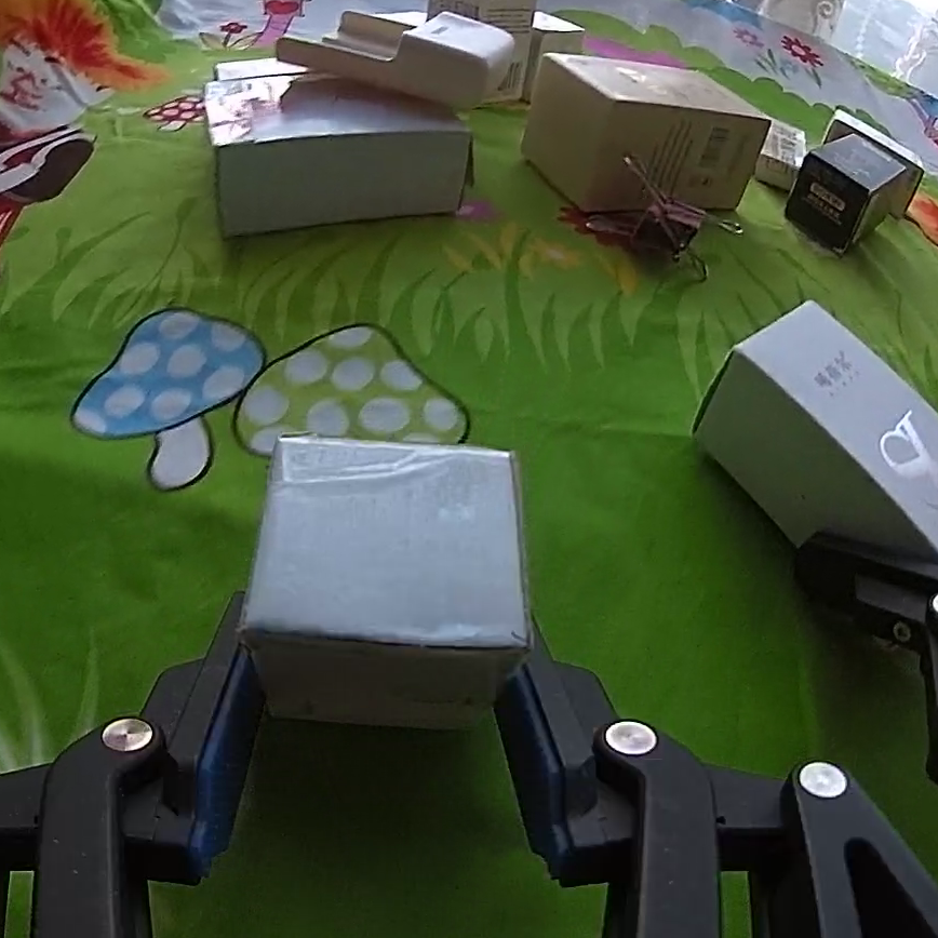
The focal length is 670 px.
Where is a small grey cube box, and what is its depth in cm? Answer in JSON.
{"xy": [387, 553], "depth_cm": 9.3}
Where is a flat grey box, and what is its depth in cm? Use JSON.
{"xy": [338, 164], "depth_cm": 20.9}
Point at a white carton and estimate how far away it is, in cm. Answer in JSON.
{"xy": [409, 56], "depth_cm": 20.9}
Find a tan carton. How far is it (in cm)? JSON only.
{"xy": [646, 137], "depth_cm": 22.4}
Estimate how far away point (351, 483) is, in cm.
10.0
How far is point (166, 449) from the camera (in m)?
0.16
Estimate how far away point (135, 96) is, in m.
0.30
